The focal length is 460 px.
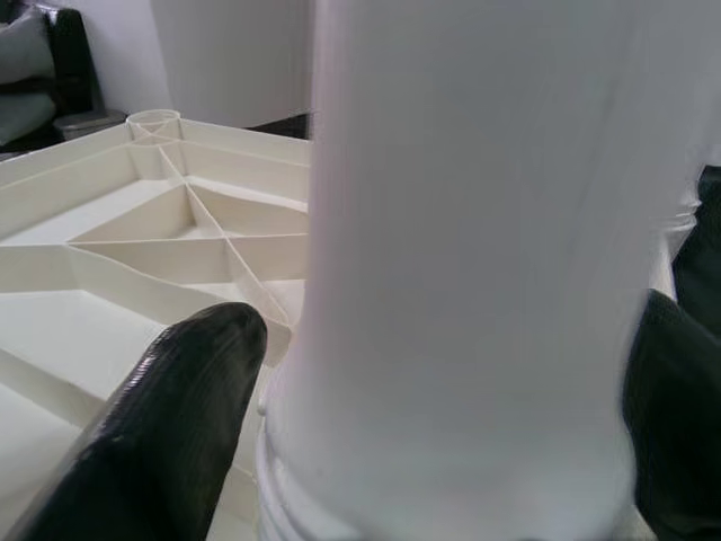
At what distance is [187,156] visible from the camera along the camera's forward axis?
385 mm

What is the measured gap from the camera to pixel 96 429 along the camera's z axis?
59mm

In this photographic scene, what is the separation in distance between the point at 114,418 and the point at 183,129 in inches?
16.44

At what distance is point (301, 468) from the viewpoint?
7.1cm

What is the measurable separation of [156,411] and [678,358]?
0.246ft

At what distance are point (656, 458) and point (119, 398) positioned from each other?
0.08 meters

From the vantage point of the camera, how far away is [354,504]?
2.47 inches

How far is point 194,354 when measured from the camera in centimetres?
7.1

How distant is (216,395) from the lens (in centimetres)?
7.0

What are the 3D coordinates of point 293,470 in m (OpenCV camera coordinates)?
(-0.011, 0.033, 0.072)

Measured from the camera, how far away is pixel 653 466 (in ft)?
0.22

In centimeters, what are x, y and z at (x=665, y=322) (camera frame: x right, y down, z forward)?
(4.8, 0.9, 7.1)

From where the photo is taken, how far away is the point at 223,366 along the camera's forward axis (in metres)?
0.07

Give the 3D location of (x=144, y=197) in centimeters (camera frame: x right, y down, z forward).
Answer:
(-17.4, -5.5, 36.2)

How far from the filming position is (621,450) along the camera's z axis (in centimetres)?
7.2

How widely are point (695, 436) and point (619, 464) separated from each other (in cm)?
1.3
